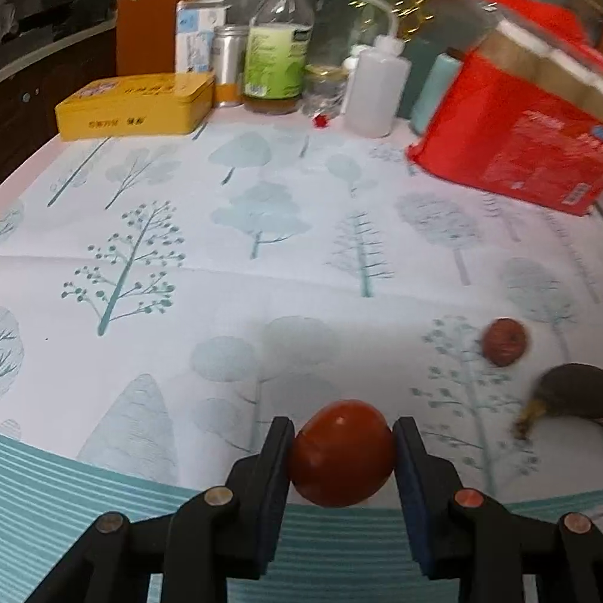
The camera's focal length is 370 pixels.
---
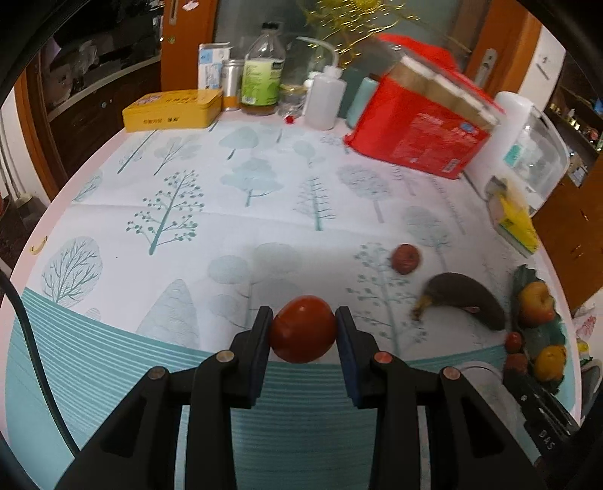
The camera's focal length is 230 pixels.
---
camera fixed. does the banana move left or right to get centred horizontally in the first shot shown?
left

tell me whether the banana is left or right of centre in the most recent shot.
right

